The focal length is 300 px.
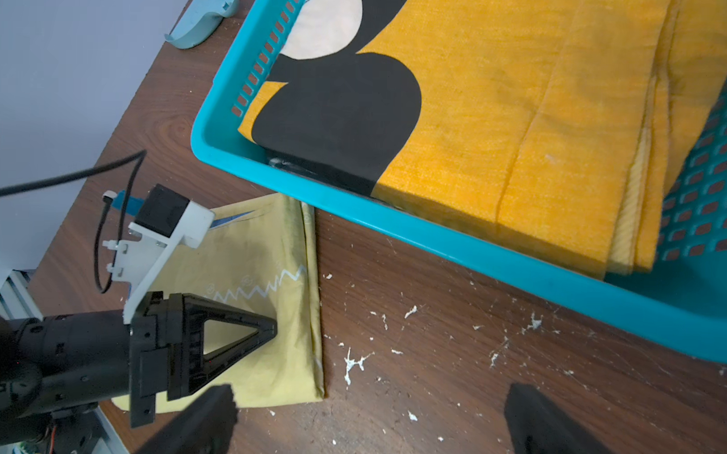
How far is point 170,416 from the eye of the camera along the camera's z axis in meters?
0.291

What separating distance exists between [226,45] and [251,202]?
28.8cm

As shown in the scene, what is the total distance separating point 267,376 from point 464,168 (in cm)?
23.8

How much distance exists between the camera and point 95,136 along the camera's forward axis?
19.96 inches

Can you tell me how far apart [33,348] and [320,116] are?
0.790 feet

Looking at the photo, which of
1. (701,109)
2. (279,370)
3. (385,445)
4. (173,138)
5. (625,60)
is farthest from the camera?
(173,138)

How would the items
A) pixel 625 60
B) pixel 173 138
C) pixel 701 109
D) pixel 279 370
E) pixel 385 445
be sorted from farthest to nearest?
1. pixel 173 138
2. pixel 279 370
3. pixel 385 445
4. pixel 625 60
5. pixel 701 109

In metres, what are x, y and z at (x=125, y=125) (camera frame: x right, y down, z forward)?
(-0.427, -0.170, 0.519)

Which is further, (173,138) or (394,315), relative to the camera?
(173,138)

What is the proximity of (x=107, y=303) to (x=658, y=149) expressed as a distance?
0.558 metres

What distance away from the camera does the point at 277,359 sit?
27.3cm

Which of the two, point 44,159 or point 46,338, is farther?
point 44,159

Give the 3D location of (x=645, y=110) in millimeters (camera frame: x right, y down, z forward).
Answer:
(143, -55, 161)

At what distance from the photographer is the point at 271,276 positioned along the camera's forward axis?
0.990 ft

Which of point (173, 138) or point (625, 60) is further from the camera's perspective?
point (173, 138)

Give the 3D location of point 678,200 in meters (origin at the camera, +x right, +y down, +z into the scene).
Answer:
(0.172, -0.013, 0.172)

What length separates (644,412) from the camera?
7.25 inches

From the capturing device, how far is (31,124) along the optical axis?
445 mm

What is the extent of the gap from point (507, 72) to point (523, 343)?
0.173 m

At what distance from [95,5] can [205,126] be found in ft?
1.443

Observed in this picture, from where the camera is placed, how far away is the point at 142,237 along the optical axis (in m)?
0.213

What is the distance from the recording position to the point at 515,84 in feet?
0.652

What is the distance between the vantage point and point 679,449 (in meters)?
0.175
